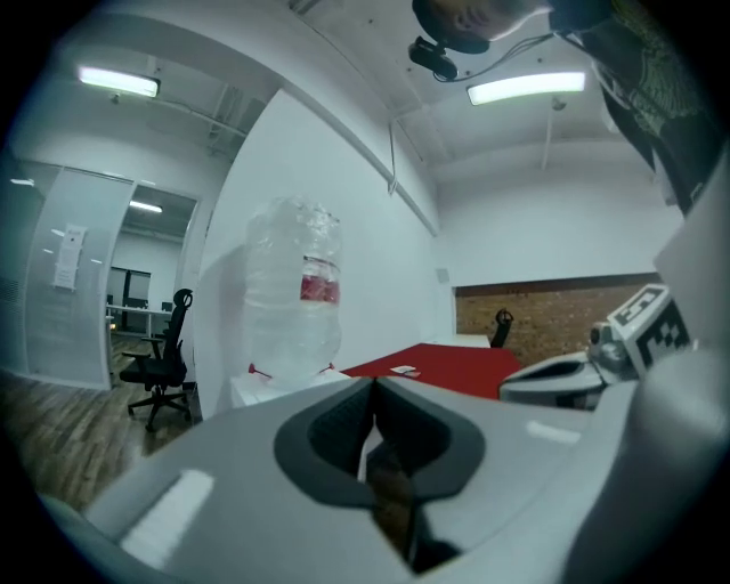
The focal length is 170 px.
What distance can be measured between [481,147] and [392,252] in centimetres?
217.6

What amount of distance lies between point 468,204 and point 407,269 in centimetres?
173.3

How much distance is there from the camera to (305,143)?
0.656 m

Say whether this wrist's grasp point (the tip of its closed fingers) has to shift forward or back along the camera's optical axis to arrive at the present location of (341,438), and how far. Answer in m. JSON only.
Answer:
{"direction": "back", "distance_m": 0.038}

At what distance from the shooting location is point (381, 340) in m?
1.081

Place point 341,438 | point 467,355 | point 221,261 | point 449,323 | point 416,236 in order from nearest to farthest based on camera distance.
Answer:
point 341,438
point 221,261
point 467,355
point 416,236
point 449,323

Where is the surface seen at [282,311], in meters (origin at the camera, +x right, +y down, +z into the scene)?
(-0.177, 0.041, 0.335)

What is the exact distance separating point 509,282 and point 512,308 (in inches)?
14.10

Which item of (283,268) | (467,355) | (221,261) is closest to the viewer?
(283,268)

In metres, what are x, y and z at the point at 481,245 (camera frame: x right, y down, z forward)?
(1.538, -0.629, 2.043)

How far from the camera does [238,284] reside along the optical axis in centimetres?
46.2

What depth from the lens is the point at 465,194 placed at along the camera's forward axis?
2.208 meters

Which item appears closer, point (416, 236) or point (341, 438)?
point (341, 438)

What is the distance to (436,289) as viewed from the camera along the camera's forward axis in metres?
2.207

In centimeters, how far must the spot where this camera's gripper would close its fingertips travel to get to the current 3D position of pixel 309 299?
28.6

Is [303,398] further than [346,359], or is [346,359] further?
[346,359]

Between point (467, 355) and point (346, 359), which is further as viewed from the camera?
point (467, 355)

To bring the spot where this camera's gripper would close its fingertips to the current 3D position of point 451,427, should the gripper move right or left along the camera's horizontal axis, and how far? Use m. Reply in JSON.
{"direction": "right", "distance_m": 0.024}

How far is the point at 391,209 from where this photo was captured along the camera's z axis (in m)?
1.305

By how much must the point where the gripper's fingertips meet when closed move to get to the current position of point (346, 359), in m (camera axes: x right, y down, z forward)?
(-0.115, 0.282, 0.708)

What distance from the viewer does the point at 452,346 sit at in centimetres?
138.0

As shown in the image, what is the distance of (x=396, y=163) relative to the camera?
4.435 ft

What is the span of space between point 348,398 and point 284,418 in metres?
0.033

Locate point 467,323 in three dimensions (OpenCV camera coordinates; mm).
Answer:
(1388, 436, 2205)

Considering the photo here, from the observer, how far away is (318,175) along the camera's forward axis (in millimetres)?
729

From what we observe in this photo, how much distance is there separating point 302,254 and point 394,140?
1.808 meters

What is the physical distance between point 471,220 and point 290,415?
2.782 m
